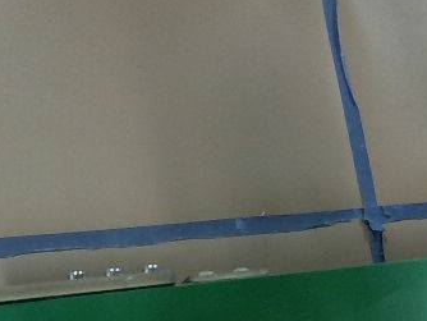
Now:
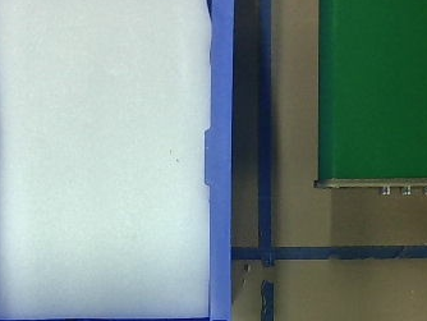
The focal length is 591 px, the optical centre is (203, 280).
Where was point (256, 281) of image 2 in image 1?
out of view
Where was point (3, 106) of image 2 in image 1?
out of view
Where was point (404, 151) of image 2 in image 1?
out of view
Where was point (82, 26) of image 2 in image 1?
out of view
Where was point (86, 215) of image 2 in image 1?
out of view
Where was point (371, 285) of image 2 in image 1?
out of view
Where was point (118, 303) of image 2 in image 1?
out of view
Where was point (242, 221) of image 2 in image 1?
out of view
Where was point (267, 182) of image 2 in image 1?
out of view
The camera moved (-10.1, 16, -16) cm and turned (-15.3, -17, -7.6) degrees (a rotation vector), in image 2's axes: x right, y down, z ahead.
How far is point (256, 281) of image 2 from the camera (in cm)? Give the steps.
Same point in image 1: out of view, so can't triangulate
Depth by eye ≈ 46.1 cm
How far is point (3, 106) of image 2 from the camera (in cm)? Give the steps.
Same point in image 1: out of view, so can't triangulate
Depth by eye ≈ 43.2 cm
